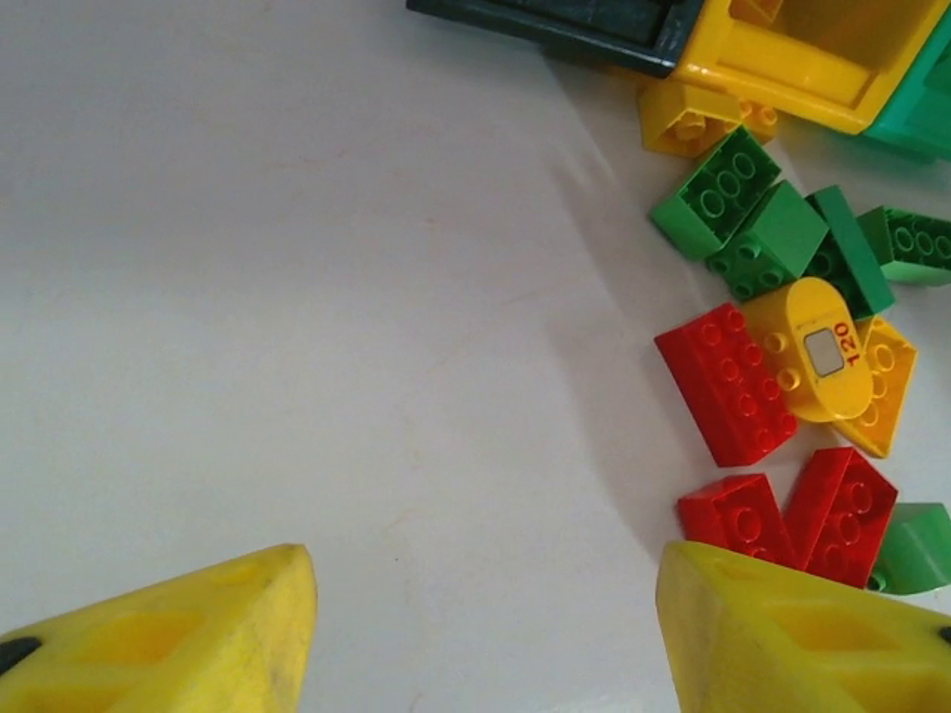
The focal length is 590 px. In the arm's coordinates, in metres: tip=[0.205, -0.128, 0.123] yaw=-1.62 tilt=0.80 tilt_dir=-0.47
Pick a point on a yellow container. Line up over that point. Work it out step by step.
Yellow container: pixel (826, 63)
Where the gripper would land: (357, 545)
Gap right in the image ≈ 0.202 m
Gap up in the image ≈ 0.212 m
Image right, in the arm's axes = (cos(yaw), sin(yaw)) = (cos(-1.62), sin(-1.62)) = (-0.049, -0.999)
Image up, in the arm's axes = (-sin(yaw), cos(yaw)) = (0.999, -0.049)
Move = gap right · image right + gap up · image up = 0.202 · (-0.049, -0.999) + 0.212 · (0.999, -0.049) = (0.202, -0.212) m
New position = tip + move = (0.205, -0.128) + (0.202, -0.212) = (0.407, -0.340) m
Distance to move = √(0.202² + (-0.212)²) = 0.293 m
Lined up to begin with (within 0.02 m)? 0.293 ≥ 0.02, so no
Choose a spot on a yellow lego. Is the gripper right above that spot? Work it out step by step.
Yellow lego: pixel (800, 323)
Where the gripper would land: (357, 545)
Gap right in the image ≈ 0.176 m
Gap up in the image ≈ 0.085 m
Image right, in the arm's axes = (cos(yaw), sin(yaw)) = (cos(-1.62), sin(-1.62)) = (-0.049, -0.999)
Image up, in the arm's axes = (-sin(yaw), cos(yaw)) = (0.999, -0.049)
Move = gap right · image right + gap up · image up = 0.176 · (-0.049, -0.999) + 0.085 · (0.999, -0.049) = (0.076, -0.180) m
New position = tip + move = (0.205, -0.128) + (0.076, -0.180) = (0.281, -0.308) m
Distance to move = √(0.076² + (-0.180)²) = 0.195 m
Lined up (within 0.02 m)? 0.195 ≥ 0.02, so no
